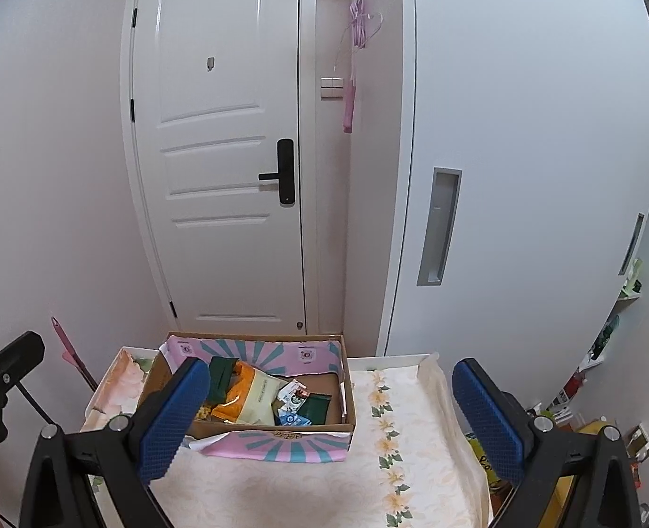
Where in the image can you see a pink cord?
[358,33]

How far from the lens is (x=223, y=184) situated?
1.141m

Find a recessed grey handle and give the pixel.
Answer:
(440, 226)

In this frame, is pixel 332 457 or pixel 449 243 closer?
pixel 332 457

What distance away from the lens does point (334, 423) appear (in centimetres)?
40.5

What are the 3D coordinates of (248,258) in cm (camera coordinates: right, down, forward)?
(-35.3, -2.9, 131.2)

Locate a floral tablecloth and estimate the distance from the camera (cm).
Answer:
(328, 499), 29.7 cm

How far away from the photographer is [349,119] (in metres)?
0.630

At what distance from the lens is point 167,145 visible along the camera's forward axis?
3.402 feet

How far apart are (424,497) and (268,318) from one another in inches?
50.62

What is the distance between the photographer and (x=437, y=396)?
417 mm

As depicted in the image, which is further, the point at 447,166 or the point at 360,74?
the point at 360,74

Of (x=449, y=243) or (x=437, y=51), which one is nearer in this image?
(x=437, y=51)

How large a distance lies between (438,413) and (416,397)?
0.190 ft

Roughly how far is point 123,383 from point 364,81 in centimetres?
82.5

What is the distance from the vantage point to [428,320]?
50.2 cm

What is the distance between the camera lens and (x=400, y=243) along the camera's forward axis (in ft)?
1.394

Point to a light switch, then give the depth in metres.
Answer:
(331, 88), 0.955 metres

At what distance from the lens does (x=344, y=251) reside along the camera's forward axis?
1314mm

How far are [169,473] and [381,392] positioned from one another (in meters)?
0.389

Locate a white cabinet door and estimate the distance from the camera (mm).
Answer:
(507, 184), 376 mm

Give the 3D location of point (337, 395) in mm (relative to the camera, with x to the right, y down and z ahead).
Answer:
(22, 222, 455)
